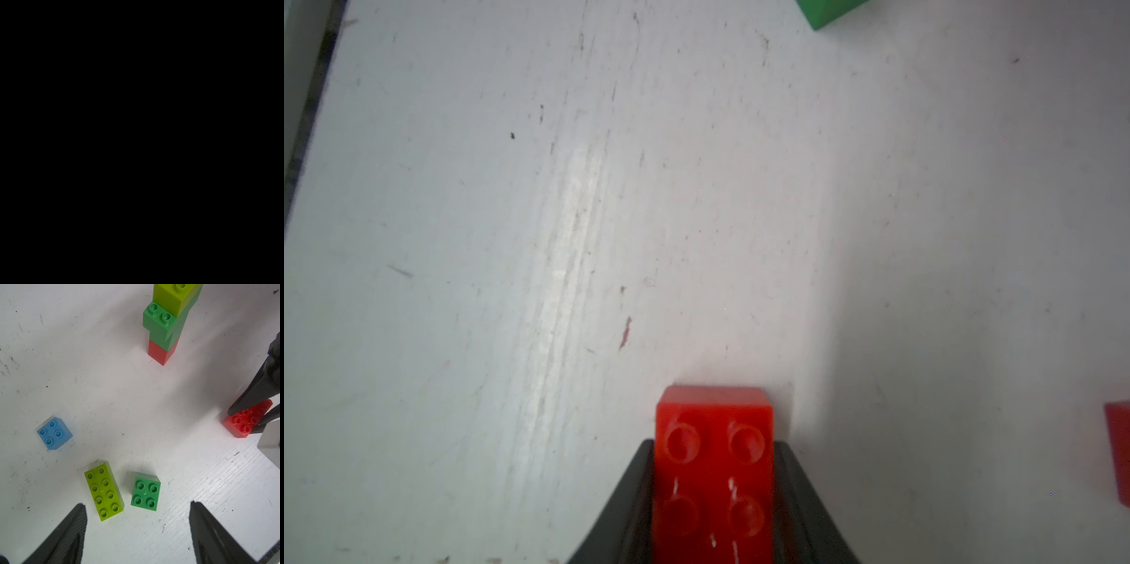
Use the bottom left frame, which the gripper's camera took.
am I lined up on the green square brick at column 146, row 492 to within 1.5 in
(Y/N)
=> N
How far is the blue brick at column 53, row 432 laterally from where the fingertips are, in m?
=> My estimate is 0.120 m left.
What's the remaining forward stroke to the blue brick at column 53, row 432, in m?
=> Estimated 0.128 m.
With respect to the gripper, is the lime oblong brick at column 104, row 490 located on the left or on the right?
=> The lime oblong brick at column 104, row 490? left.
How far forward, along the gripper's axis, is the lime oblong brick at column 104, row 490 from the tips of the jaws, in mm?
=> About 86 mm along the axis.
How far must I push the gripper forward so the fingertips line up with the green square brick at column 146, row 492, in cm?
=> 7.1 cm along the approach axis.
